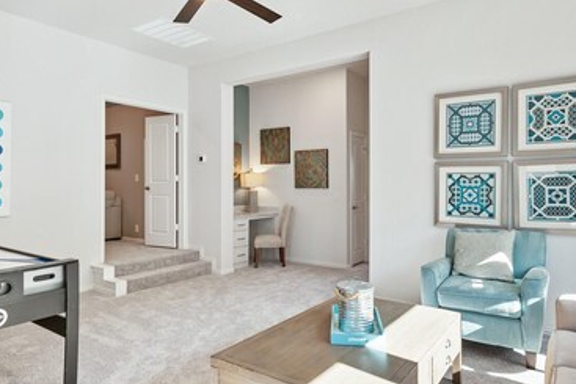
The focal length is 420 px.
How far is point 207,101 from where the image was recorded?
225 inches

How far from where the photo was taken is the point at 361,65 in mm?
5942

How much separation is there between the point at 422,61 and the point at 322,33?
1212 mm

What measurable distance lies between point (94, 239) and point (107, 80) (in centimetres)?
186

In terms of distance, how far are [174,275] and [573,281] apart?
402cm

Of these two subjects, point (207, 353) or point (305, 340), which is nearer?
point (305, 340)

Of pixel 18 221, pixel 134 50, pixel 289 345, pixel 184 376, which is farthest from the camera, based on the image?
pixel 134 50

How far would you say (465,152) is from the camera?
3.73m

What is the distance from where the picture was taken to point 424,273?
3.15m

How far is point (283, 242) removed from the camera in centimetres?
612

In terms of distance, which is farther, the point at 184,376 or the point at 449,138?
the point at 449,138

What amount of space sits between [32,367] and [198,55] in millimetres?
3905

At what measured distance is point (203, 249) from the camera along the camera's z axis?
5.84 m

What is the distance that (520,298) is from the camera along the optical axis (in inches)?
110

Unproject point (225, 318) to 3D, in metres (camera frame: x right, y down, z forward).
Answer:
(-0.56, 1.11, 3.81)

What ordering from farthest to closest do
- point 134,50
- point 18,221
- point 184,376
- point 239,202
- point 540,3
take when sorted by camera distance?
point 239,202, point 134,50, point 18,221, point 540,3, point 184,376

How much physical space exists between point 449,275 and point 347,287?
1664 mm

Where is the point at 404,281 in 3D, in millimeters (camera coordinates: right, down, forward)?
(1094, 837, 4087)

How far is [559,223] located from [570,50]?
4.39 ft

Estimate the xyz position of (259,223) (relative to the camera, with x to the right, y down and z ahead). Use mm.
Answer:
(-457, 485, 6783)

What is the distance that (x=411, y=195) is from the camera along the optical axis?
4.03m

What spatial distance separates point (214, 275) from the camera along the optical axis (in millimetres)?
5589

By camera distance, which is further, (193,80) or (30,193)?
(193,80)
